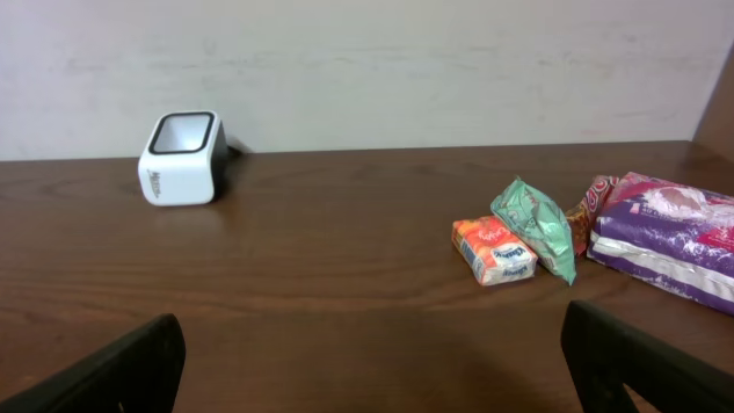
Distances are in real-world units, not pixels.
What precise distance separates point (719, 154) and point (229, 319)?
28.73 inches

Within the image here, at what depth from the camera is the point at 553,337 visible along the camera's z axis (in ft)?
0.98

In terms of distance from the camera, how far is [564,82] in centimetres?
56.3

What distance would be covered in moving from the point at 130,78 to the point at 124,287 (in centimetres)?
33.8

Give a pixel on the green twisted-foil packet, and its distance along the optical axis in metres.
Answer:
[536, 226], 0.348 metres

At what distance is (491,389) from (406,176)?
322 mm

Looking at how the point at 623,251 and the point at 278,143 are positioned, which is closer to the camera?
the point at 623,251

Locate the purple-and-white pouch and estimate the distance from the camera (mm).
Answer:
(669,238), 318 mm

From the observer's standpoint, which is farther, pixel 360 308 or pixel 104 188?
pixel 104 188

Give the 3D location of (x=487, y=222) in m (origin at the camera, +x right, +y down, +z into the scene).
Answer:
(0.123, 0.016, 0.386)

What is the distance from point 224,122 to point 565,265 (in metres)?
0.50

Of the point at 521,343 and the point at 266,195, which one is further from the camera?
the point at 266,195

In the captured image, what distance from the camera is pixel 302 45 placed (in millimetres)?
520

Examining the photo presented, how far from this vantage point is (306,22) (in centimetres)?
50.5

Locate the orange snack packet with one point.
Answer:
[492,250]

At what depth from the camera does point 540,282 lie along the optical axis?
35.0 cm

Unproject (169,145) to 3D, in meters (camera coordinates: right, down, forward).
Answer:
(-0.245, -0.076, 0.463)

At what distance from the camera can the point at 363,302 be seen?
0.33 meters

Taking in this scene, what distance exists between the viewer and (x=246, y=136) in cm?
58.9

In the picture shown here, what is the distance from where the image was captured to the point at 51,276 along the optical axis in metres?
0.37
